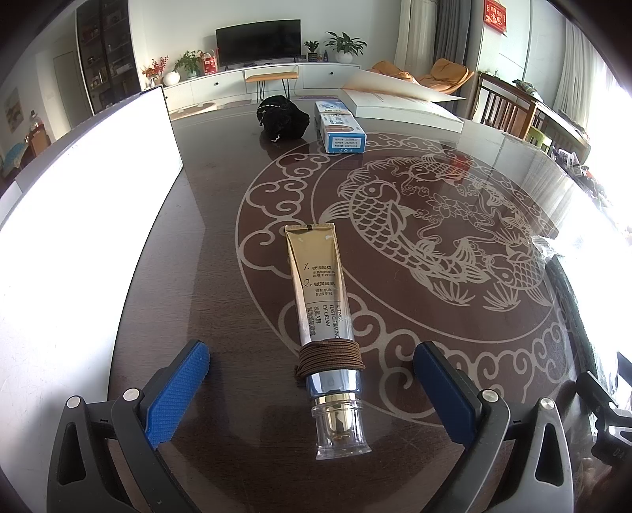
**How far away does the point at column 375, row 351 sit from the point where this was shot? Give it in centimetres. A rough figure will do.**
That's 12 centimetres.

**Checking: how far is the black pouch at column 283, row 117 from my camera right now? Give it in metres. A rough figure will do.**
Maybe 0.24 metres.

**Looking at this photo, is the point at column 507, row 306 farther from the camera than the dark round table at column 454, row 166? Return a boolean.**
False

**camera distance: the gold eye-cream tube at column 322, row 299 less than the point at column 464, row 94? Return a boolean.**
True

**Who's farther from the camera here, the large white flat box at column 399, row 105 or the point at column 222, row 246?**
the large white flat box at column 399, row 105

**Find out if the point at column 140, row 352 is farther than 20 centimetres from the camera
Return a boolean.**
False

